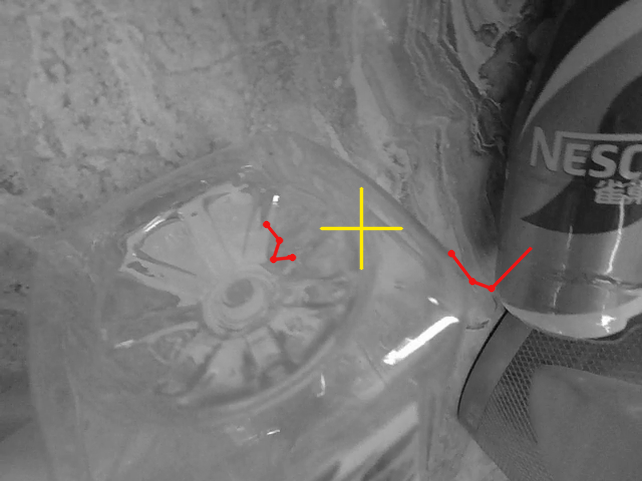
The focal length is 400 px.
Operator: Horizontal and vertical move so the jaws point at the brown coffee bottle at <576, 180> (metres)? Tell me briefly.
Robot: It needs 0.074 m to the right and 0.037 m up.
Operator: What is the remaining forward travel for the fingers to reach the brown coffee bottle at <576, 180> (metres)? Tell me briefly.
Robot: 0.046 m.
